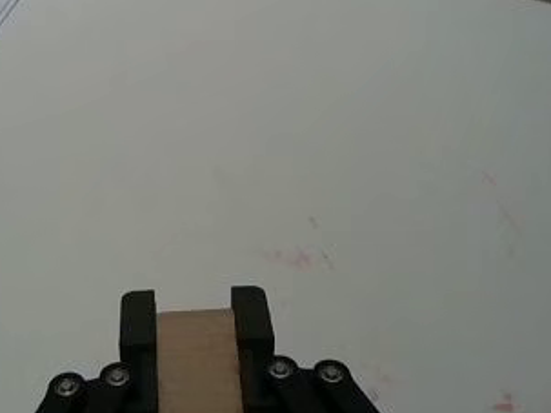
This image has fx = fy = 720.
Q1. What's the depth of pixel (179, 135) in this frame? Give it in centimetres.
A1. Seen from the camera, pixel (179, 135) lies at a depth of 28.7 cm.

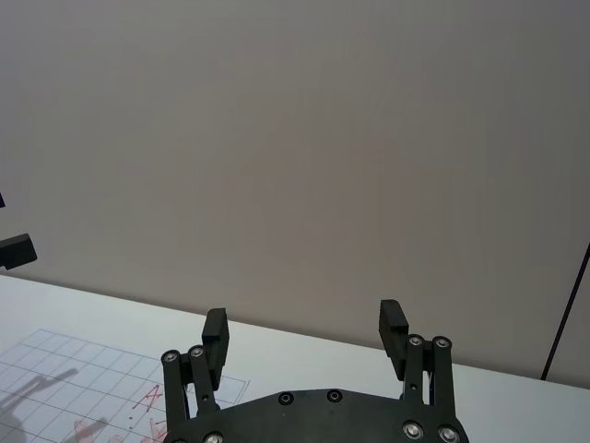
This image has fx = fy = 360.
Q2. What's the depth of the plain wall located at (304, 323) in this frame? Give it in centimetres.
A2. Seen from the camera, the plain wall located at (304, 323) lies at a depth of 45.9 cm.

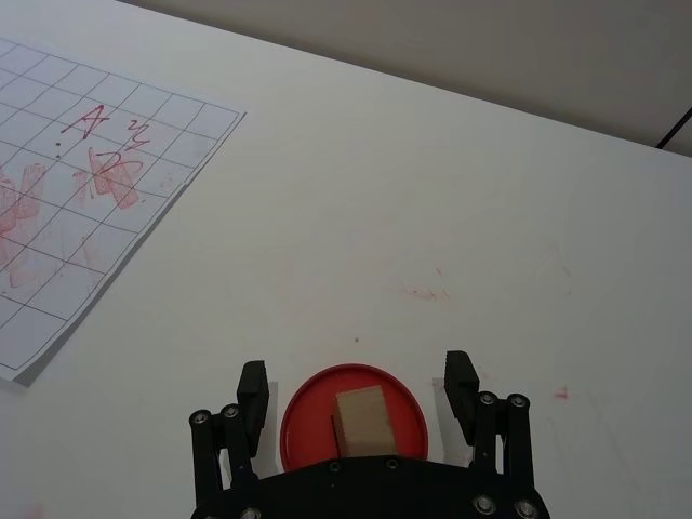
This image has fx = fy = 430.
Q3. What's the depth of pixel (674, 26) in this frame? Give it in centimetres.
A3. Seen from the camera, pixel (674, 26) lies at a depth of 26.6 cm.

